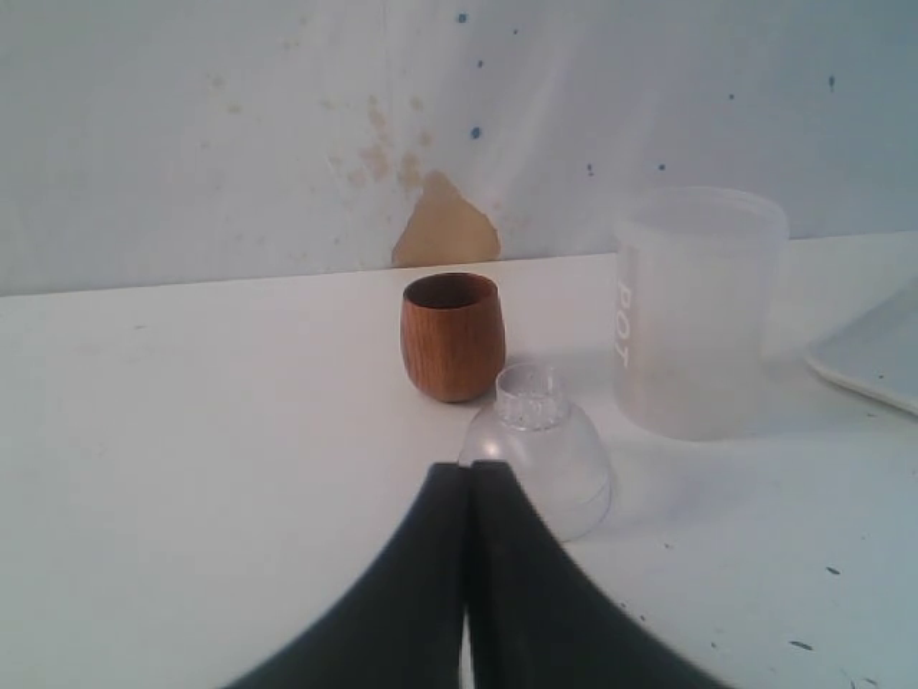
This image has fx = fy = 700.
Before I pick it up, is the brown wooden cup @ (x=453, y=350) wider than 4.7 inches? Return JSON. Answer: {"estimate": false}
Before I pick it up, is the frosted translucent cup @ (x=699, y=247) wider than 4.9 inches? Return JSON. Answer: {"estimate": false}
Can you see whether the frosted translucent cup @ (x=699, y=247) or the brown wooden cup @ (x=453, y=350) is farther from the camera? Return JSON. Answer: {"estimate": "brown wooden cup"}
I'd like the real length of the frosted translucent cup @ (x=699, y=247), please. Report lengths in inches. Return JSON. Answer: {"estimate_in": 6.5}
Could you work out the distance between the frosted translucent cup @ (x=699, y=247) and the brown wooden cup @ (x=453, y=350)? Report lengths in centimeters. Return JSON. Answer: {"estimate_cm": 17.1}
